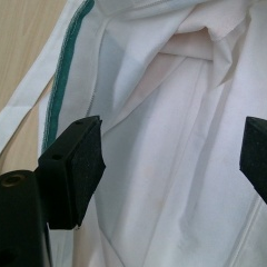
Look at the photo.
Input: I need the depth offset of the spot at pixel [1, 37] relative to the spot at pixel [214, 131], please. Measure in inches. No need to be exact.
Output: The gap is 4 inches.
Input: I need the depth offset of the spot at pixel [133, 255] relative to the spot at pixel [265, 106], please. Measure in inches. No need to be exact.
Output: The gap is 2 inches.
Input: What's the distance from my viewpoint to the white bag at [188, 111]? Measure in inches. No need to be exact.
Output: Its depth is about 9 inches.
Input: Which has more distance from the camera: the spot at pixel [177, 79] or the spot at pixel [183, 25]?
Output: the spot at pixel [177, 79]
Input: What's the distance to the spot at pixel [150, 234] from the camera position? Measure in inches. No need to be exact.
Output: Somewhere near 9 inches.
